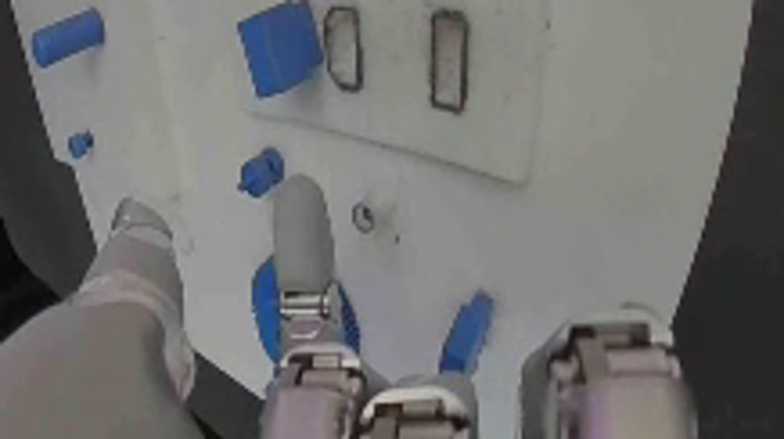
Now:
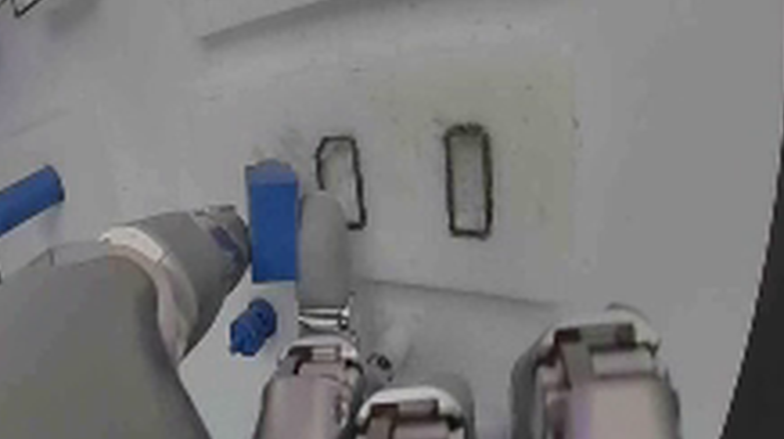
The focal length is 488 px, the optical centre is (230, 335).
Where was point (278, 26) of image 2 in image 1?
out of view
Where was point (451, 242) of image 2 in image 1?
[431, 113]
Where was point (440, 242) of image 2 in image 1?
[422, 112]
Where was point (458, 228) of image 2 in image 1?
[438, 101]
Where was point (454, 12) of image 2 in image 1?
out of view
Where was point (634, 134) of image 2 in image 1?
[602, 46]
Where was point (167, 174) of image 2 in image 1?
[198, 24]
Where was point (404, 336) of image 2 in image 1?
[390, 194]
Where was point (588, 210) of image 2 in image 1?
[554, 106]
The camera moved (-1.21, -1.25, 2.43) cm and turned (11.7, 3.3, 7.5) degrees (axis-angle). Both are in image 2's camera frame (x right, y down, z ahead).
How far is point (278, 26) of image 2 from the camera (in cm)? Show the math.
Same point in image 1: out of view, so can't triangulate
Depth ≈ 13.2 cm
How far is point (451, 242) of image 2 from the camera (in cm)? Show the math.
Same point in image 1: (431, 113)
Lens distortion: too large to triangulate
Depth ≈ 12.0 cm
